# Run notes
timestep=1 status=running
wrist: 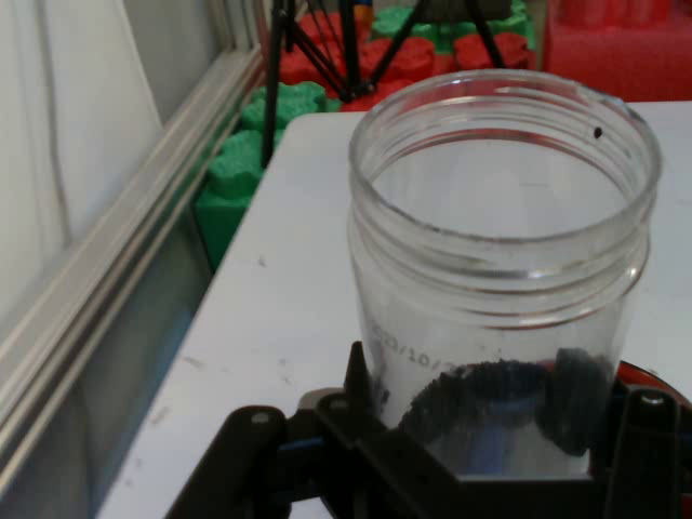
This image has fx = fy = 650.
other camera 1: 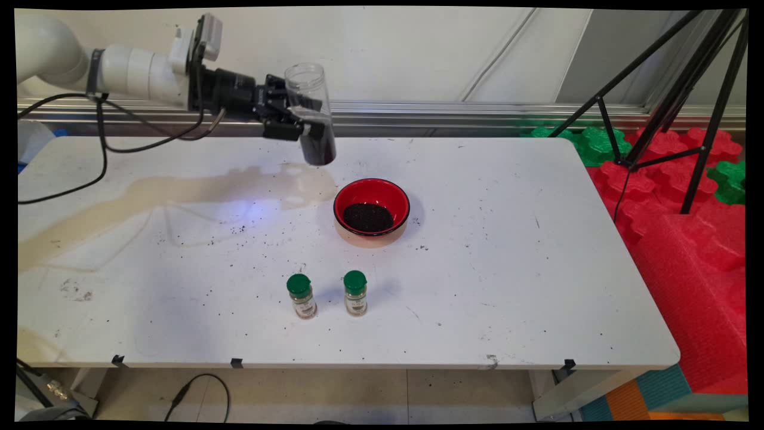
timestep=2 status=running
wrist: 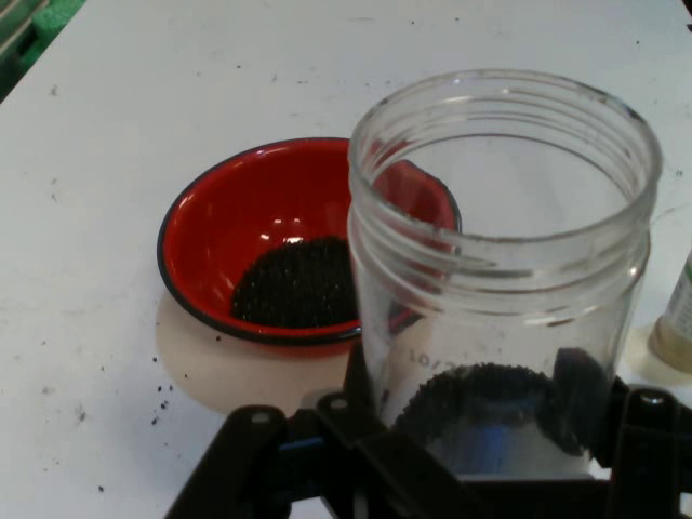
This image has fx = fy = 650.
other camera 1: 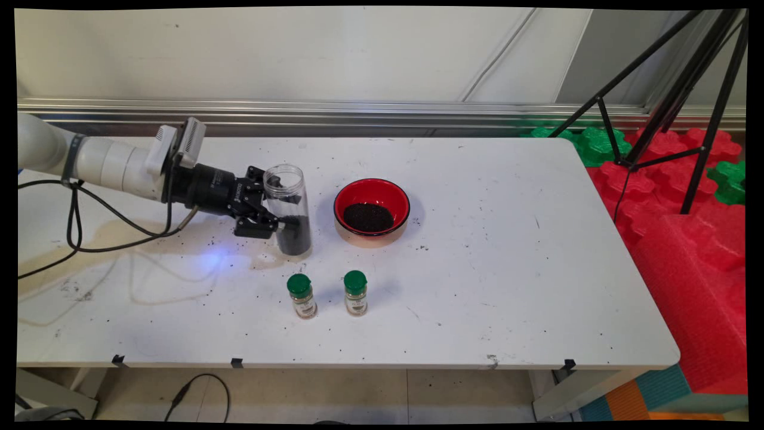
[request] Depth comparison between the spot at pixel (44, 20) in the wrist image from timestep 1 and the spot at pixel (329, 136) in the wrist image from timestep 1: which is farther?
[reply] spot at pixel (329, 136) in the wrist image from timestep 1
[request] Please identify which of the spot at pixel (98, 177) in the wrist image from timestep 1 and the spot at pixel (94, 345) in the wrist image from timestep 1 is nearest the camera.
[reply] spot at pixel (94, 345) in the wrist image from timestep 1
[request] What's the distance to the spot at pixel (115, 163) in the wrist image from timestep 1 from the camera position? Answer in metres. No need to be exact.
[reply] 0.81
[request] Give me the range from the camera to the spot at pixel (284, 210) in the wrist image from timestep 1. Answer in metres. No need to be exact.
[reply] 0.68
